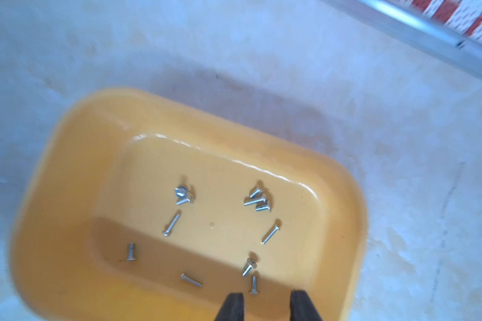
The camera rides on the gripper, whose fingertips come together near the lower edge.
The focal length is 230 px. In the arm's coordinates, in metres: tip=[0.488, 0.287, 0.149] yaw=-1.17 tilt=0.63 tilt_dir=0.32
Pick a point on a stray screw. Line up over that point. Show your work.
Stray screw: at (276, 228)
Spot straight below the gripper: (256, 259)
Offset right in the picture ≈ 0.020 m
Offset up in the picture ≈ 0.029 m
Picture right, in the arm's axes = (cos(yaw), sin(yaw)) = (cos(-1.17), sin(-1.17)) = (0.390, -0.921)
Picture up, in the arm's axes = (-sin(yaw), cos(yaw)) = (0.921, 0.390)
Move = offset right · picture right + offset up · picture up = 0.020 · (0.390, -0.921) + 0.029 · (0.921, 0.390) = (0.035, -0.007) m
New position = tip + move = (0.488, 0.287) + (0.035, -0.007) = (0.523, 0.280) m
Length of the move = √(0.035² + (-0.007)²) = 0.036 m
Already lined up (within 0.02 m)? 0.036 ≥ 0.02, so no
